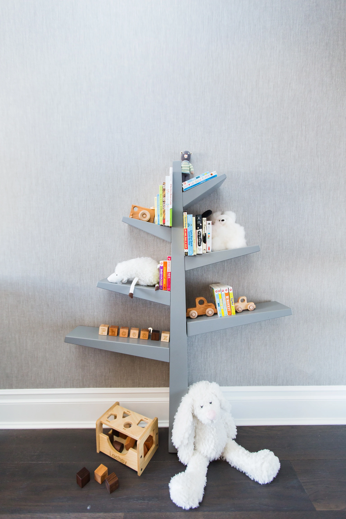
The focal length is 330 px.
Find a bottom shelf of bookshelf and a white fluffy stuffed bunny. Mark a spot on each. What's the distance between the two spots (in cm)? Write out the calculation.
Bottom shelf of bookshelf: pixel (119, 343), depth ≈ 134.2 cm
White fluffy stuffed bunny: pixel (210, 444), depth ≈ 128.1 cm
Gap across the image ≈ 53.0 cm
Depth gap = 134.2 − 128.1 = 6.1 cm
Straight-line distance = √(gap across the image² + depth gap²) = √(53.0² + 6.1²) = 53.3 cm
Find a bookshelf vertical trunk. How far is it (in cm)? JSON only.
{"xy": [177, 301], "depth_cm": 132.7}
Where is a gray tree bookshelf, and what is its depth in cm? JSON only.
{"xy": [177, 297], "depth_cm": 132.6}
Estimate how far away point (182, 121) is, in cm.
142.9
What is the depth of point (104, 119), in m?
1.431
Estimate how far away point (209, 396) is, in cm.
129.9
